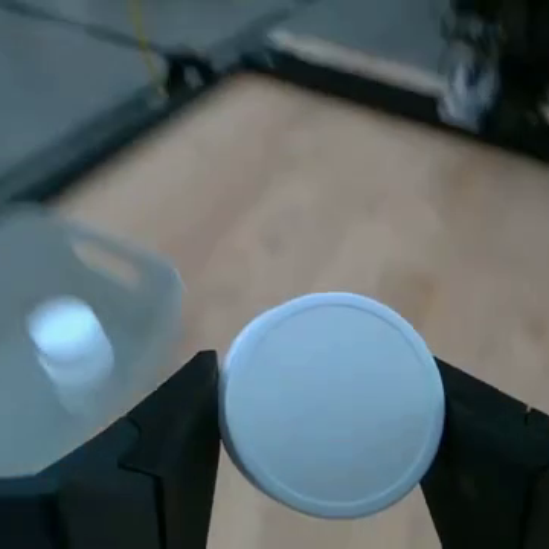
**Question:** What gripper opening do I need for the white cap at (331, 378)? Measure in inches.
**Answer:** Around 1.4 inches.

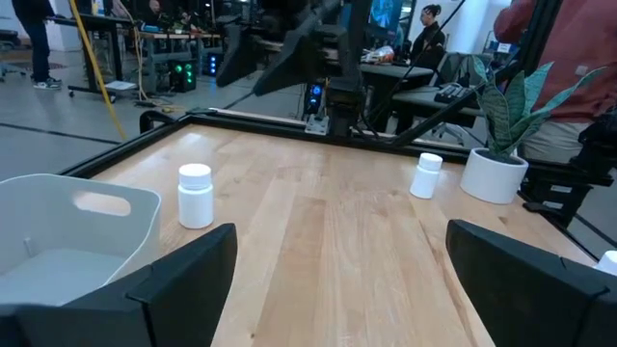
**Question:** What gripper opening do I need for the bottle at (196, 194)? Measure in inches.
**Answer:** Around 1.5 inches.

